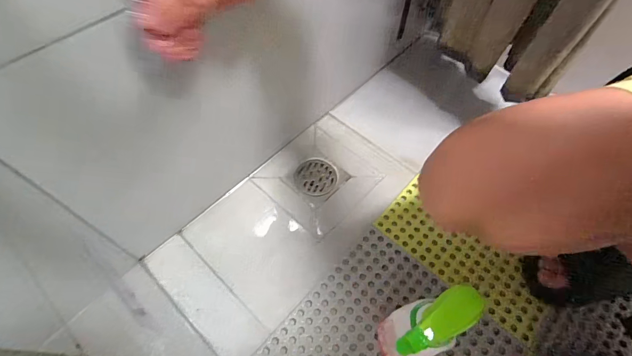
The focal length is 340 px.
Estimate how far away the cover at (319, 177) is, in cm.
68.5
